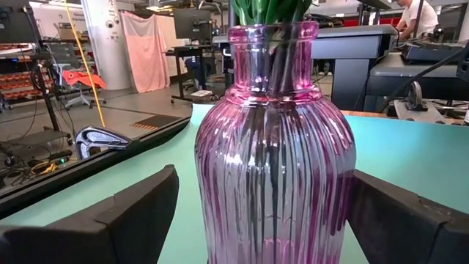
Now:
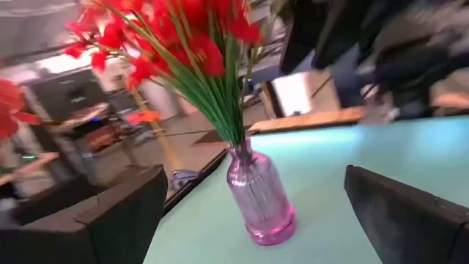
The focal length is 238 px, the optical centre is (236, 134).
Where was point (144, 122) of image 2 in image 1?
[83, 85]
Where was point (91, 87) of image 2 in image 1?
[20, 19]
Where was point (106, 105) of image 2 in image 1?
[34, 46]
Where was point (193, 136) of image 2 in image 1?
[136, 116]
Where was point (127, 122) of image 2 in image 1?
[61, 79]
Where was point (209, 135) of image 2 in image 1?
[156, 119]
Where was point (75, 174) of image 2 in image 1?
out of view
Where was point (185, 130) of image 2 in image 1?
[129, 107]
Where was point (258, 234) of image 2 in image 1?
out of view
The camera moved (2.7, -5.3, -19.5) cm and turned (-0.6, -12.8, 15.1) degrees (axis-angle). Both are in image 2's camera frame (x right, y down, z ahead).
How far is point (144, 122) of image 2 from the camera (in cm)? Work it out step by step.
Same point in image 1: (83, 85)
Lens distortion: small
Without the rotation = (83, 85) rotated by (0.6, 12.8, -15.1) degrees = (142, 119)
Shift in y = 119 − 122 = -3 px, too small to triangulate
Depth ≈ 452.3 cm
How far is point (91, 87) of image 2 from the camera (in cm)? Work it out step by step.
Same point in image 1: (20, 19)
Lens distortion: small
Without the rotation = (20, 19) rotated by (0.6, 12.8, -15.1) degrees = (83, 79)
Shift in x = 83 − 91 = -8 px, too small to triangulate
Depth ≈ 267.8 cm
